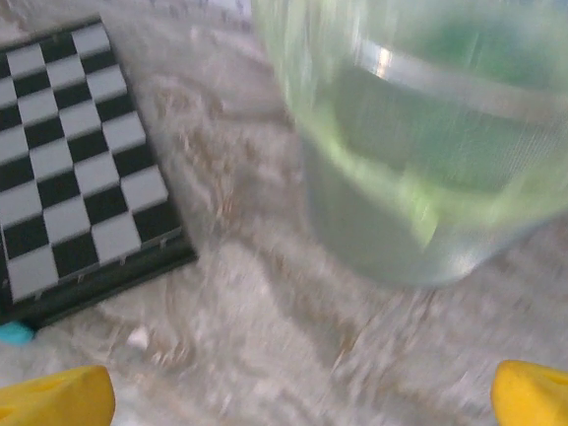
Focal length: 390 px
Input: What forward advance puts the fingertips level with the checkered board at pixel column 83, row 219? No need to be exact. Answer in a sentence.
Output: In the pointing direction, the distance still to close between the jaws and the checkered board at pixel column 83, row 219 is 11 in.
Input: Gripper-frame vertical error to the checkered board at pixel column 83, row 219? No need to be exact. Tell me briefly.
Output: It's 3 in down.
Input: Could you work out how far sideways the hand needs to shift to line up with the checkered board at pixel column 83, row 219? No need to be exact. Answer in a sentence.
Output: Laterally, the checkered board at pixel column 83, row 219 lies away from the gripper tips by 8 in to the left.
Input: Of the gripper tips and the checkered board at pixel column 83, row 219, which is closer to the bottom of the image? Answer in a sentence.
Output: The gripper tips are nearer the bottom of the image than the checkered board at pixel column 83, row 219.
